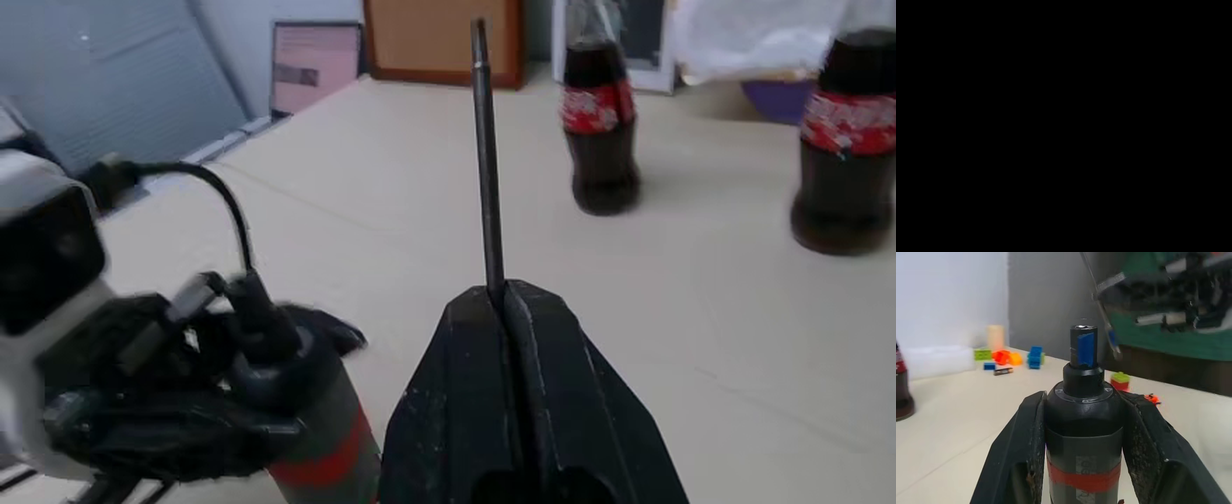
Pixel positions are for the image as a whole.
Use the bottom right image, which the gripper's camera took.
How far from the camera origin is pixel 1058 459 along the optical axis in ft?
0.281

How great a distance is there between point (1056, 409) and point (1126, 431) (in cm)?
2.9

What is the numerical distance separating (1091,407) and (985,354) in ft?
2.235

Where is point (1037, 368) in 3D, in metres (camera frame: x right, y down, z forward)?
(-0.074, -0.039, 0.638)

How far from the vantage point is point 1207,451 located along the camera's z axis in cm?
32.3

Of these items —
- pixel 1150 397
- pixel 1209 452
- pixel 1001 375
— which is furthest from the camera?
pixel 1001 375

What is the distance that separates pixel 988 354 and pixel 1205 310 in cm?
65.1

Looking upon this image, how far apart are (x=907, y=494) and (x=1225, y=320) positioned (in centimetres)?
33.7

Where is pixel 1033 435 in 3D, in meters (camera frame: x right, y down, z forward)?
(-0.009, 0.017, 0.065)

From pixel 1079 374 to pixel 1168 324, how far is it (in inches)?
4.93

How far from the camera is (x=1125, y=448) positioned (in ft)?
0.280

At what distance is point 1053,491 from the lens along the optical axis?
97 millimetres

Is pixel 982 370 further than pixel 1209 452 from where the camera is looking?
Yes

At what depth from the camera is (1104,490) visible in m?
0.086

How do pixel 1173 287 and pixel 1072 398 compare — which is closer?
pixel 1072 398

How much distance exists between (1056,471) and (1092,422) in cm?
3.0

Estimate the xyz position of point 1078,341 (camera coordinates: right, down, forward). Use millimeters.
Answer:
(6, -14, 75)

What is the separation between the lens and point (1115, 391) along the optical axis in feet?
0.283

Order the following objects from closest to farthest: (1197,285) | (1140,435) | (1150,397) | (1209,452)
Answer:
(1140,435) → (1197,285) → (1209,452) → (1150,397)

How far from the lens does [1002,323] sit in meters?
0.892

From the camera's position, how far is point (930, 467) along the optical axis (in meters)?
0.253

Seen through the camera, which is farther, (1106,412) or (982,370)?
(982,370)

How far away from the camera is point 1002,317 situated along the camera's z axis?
0.886 metres
